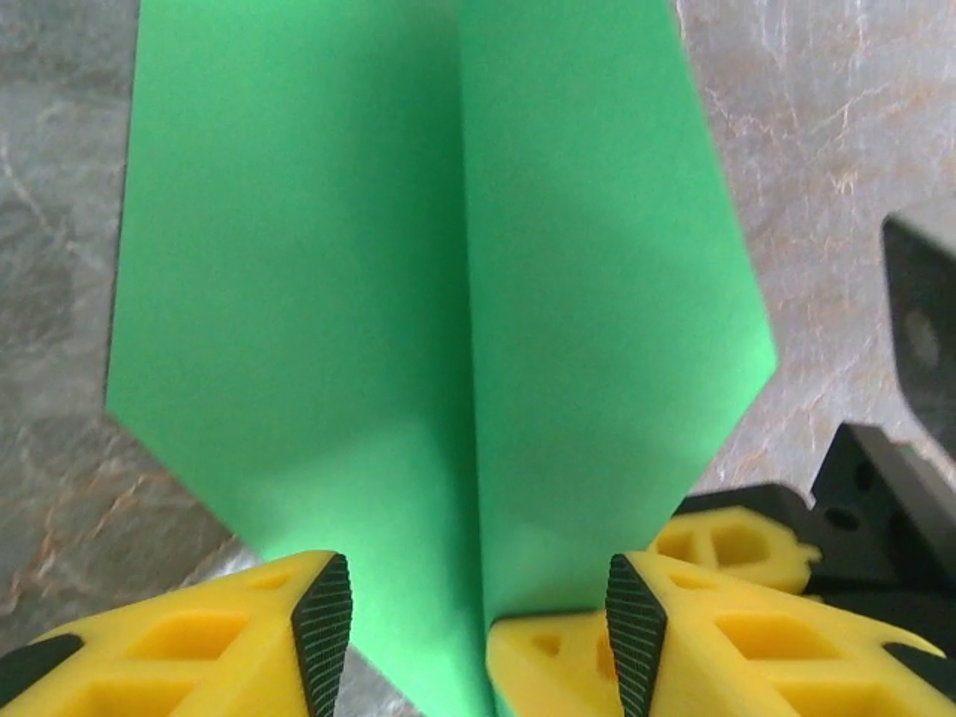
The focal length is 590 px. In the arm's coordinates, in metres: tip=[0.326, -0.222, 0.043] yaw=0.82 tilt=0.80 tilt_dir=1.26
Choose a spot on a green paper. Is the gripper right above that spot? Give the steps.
Green paper: pixel (290, 362)
Going straight down, the gripper lands at: (415, 543)
Error right in the picture ≈ -0.020 m
Error up in the picture ≈ 0.035 m
Picture right, in the arm's axes = (cos(yaw), sin(yaw)) = (cos(0.82), sin(0.82)) = (0.682, 0.731)
Picture up, in the arm's axes = (-sin(yaw), cos(yaw)) = (-0.731, 0.682)
Move = error right × picture right + error up × picture up = -0.020 × (0.682, 0.731) + 0.035 × (-0.731, 0.682) = (-0.039, 0.009) m
Goal = tip + move = (0.326, -0.222) + (-0.039, 0.009) = (0.287, -0.213) m
Length of the move = √((-0.039)² + 0.009²) = 0.040 m
Lined up (within 0.02 m)? 0.040 ≥ 0.02, so no
